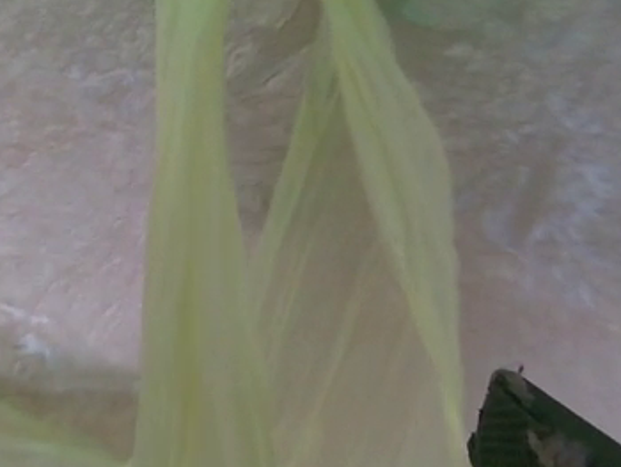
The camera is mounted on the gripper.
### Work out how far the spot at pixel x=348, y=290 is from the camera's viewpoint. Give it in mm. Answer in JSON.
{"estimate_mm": 144}

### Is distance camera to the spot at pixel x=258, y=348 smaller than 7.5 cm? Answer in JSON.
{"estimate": false}

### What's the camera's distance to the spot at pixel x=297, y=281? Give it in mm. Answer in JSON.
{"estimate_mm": 144}

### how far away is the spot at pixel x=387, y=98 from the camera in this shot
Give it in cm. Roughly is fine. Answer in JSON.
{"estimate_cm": 14}

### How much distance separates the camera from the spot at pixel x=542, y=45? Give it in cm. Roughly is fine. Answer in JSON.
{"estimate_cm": 14}

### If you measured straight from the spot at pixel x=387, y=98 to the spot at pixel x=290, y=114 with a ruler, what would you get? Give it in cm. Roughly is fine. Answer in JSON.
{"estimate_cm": 2}

